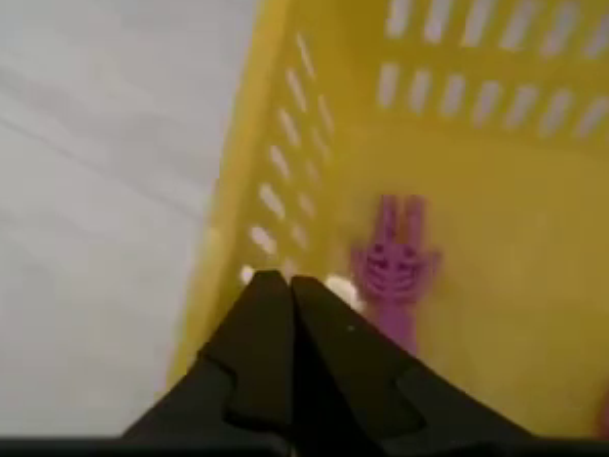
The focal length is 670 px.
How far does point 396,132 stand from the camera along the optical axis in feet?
0.546

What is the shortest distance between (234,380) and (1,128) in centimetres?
13.5

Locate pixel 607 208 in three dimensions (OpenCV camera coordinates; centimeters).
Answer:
(7.0, -0.5, 16.4)

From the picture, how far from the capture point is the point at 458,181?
16.4 cm

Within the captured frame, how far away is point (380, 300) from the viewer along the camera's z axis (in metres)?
0.156

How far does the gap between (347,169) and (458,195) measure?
27 mm

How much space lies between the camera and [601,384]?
15.5 cm

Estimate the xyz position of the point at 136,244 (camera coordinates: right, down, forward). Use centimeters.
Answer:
(-4.3, 0.4, 16.3)

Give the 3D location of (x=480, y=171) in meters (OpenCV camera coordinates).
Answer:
(0.042, -0.014, 0.165)

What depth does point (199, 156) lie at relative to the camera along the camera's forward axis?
0.168 meters

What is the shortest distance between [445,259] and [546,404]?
38 millimetres

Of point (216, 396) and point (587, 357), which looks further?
point (587, 357)

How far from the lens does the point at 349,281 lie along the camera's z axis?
0.519 ft

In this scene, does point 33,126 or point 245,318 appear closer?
point 245,318

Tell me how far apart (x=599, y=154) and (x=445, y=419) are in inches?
4.78

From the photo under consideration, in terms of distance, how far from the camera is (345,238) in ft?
0.529

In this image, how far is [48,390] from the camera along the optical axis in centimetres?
15.6

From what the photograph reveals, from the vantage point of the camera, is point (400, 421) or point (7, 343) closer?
point (400, 421)

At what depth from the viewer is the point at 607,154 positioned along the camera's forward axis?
16.5 cm

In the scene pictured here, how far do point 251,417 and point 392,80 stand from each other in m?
0.113

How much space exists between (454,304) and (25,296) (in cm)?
10.4
